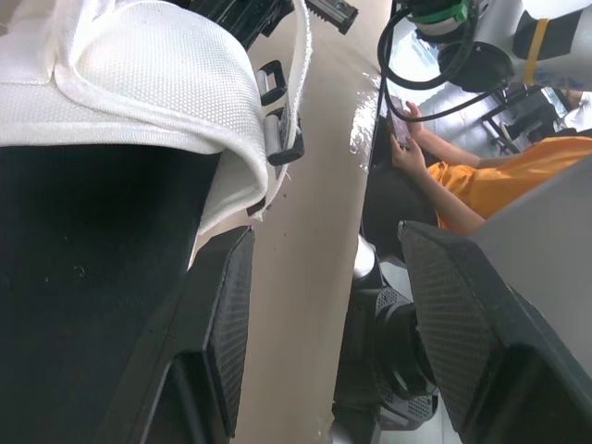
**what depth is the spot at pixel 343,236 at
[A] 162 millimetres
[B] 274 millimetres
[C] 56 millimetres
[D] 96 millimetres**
B

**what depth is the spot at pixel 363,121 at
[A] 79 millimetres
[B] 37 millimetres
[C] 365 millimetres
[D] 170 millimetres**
C

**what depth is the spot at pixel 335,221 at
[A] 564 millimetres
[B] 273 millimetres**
B

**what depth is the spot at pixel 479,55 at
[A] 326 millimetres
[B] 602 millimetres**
A

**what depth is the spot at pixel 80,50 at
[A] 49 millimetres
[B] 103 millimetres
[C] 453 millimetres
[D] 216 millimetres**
B

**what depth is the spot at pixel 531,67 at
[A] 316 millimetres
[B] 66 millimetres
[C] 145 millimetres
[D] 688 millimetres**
A

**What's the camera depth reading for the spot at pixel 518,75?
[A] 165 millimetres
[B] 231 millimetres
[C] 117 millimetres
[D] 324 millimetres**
D

